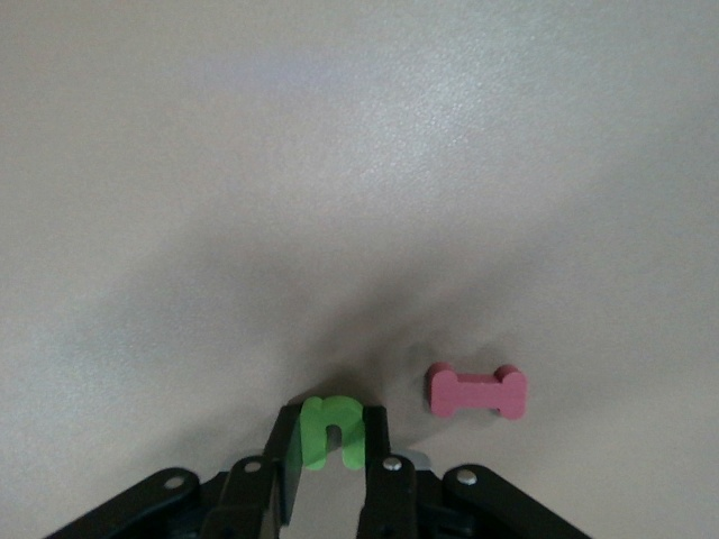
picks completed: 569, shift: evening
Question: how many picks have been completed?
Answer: 569 picks

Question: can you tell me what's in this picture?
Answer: a black gripper with a green arch-shaped piece between its fingers, next to a pink bone-shaped piece on a plain pale surface.

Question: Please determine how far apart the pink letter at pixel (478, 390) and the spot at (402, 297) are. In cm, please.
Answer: 4.0 cm.

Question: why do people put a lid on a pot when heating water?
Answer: it keeps the heat in so the water boils faster.

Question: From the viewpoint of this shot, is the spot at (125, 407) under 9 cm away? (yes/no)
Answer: No.

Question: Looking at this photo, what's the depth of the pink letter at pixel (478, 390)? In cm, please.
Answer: 14.6 cm.

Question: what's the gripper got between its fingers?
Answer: a green arch-shaped piece

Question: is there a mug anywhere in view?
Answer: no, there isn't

